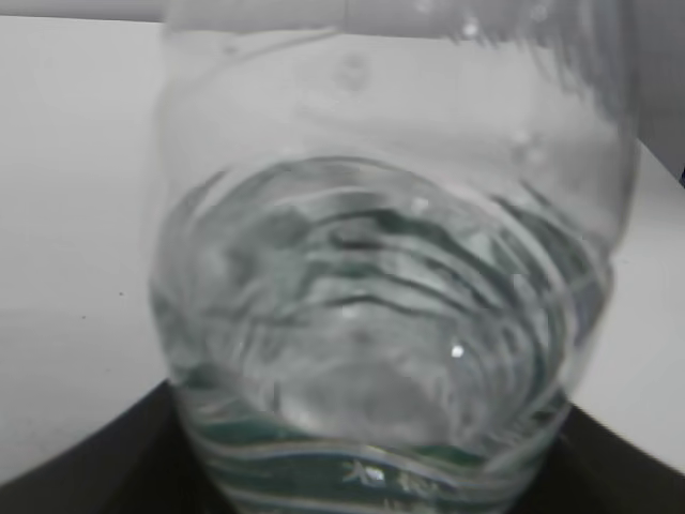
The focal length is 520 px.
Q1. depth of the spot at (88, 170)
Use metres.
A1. 0.238 metres

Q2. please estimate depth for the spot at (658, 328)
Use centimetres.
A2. 20.1 centimetres

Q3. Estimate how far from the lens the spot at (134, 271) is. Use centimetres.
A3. 19.2 centimetres

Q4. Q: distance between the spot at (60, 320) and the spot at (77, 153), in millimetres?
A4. 107 millimetres

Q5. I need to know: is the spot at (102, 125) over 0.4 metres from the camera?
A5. Nope

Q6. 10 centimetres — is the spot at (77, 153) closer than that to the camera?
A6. Nope

